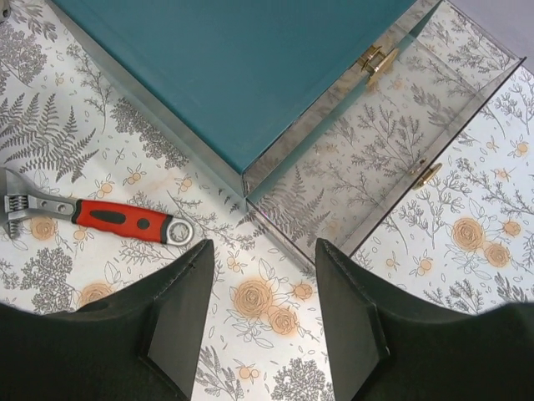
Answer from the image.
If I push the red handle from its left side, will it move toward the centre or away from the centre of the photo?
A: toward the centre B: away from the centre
A
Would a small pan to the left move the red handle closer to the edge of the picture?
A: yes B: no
B
